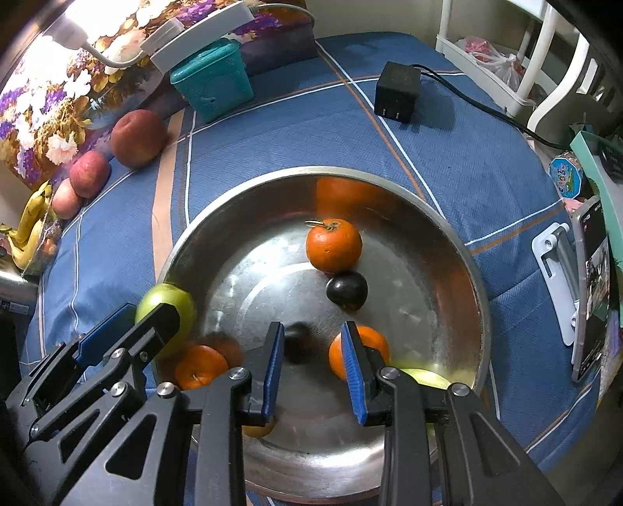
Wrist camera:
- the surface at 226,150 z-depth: 21.2 centimetres
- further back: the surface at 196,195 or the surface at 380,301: the surface at 196,195
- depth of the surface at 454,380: 12.5 centimetres
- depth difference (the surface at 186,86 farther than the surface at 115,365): 11.1 centimetres
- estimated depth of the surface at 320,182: 15.9 centimetres
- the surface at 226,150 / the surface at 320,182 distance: 12.3 centimetres
